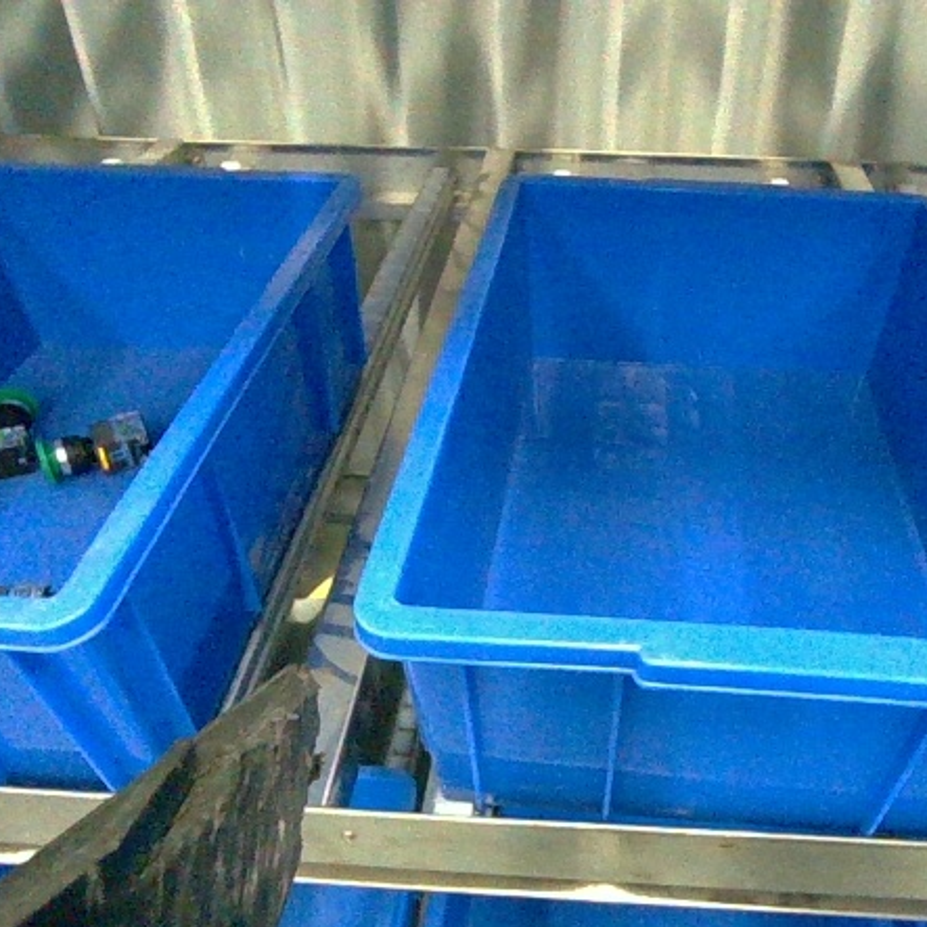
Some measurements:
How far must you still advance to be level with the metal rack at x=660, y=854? approx. 8 in
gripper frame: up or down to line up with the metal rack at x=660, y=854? down
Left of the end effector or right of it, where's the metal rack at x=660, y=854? right
